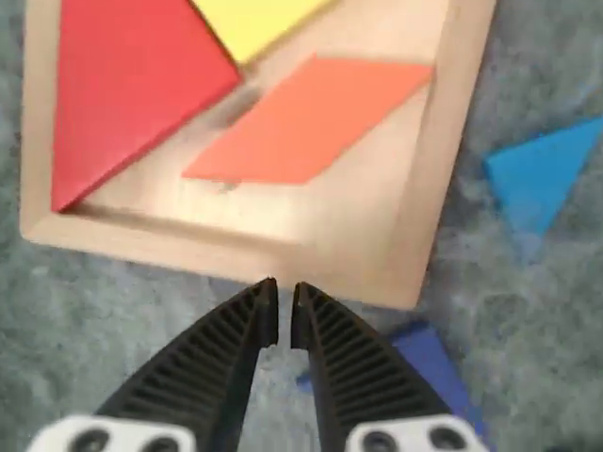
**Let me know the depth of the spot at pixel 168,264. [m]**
0.135 meters

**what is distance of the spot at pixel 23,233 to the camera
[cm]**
13.4 centimeters

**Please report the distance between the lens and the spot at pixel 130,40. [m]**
0.116 meters

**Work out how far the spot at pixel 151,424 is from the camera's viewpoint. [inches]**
2.9 inches

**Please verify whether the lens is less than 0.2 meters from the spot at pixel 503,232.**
yes

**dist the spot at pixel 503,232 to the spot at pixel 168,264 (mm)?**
104 millimeters

